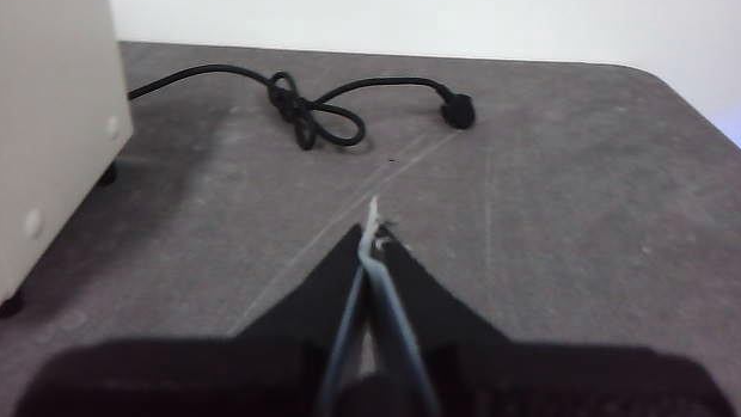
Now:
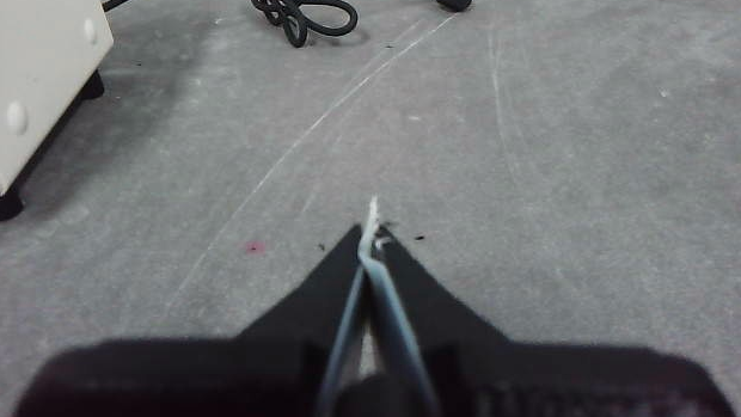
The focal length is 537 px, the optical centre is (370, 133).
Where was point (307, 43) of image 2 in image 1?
[315, 147]
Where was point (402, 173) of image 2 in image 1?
hidden
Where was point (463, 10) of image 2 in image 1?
[465, 128]
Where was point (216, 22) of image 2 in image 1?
[232, 110]
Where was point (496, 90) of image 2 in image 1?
[487, 224]
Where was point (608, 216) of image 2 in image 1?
hidden
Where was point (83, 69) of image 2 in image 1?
[100, 166]
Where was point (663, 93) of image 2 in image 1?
[645, 250]
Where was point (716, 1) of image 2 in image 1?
[706, 149]
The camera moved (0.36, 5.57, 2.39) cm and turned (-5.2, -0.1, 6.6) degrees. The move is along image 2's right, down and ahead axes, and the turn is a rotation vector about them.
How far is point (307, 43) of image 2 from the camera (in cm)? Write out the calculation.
Match in image 1: (315, 147)
Lens distortion: small
Without the rotation = (315, 147) rotated by (5.2, 0.1, -6.6) degrees = (315, 105)
Shift in y = 105 - 43 = 62 px
Pixels from centre = 105 - 133 = -28 px
Depth = (focal length * move down - pixels from centre * move ahead) / shift = (537 * 5.57 - (-28) * 2.39) / 62 = (2991.09 - (-66.92)) / 62 = 3058.01 / 62 = 49.3 cm
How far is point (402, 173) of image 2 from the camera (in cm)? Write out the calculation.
Match in image 1: hidden, so can't triangulate
Depth by eye ~ 33.1 cm
